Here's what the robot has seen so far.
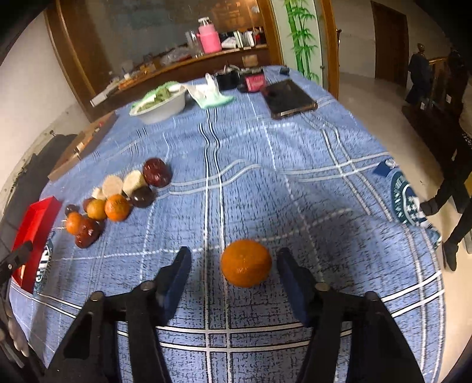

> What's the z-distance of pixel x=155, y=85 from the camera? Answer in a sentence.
From where the picture was taken, pixel x=155, y=85 is about 0.720 meters away.
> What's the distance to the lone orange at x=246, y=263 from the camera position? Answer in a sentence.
The lone orange at x=246, y=263 is at a depth of 0.109 meters.
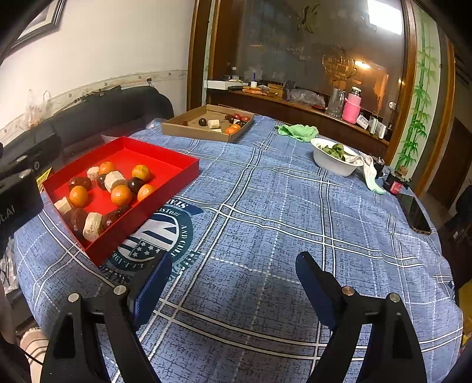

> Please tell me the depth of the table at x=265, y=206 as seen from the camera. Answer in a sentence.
The depth at the table at x=265, y=206 is 0.276 meters.
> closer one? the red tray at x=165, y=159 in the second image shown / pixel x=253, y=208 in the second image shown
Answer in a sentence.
Of the red tray at x=165, y=159 in the second image shown and pixel x=253, y=208 in the second image shown, the lower depth value goes to pixel x=253, y=208 in the second image shown.
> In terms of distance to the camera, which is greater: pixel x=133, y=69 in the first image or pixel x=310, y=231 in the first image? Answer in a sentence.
Depth comparison of pixel x=133, y=69 in the first image and pixel x=310, y=231 in the first image: the farther is pixel x=133, y=69 in the first image.
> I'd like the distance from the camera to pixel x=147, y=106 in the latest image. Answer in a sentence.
Along the camera's viewing axis, pixel x=147, y=106 in the latest image is 1.062 meters out.
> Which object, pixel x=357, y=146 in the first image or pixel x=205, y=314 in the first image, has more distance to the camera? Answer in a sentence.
Checking pixel x=357, y=146 in the first image against pixel x=205, y=314 in the first image, the farther from the camera turns out to be pixel x=357, y=146 in the first image.
